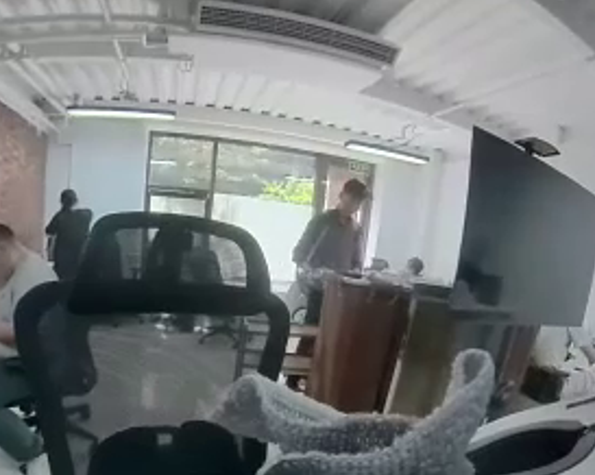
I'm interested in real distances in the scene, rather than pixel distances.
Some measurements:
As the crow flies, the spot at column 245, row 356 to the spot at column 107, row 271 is 30 cm.
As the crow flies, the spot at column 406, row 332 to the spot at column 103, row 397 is 136 cm.
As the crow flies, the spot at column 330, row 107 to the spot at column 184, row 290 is 385 cm.
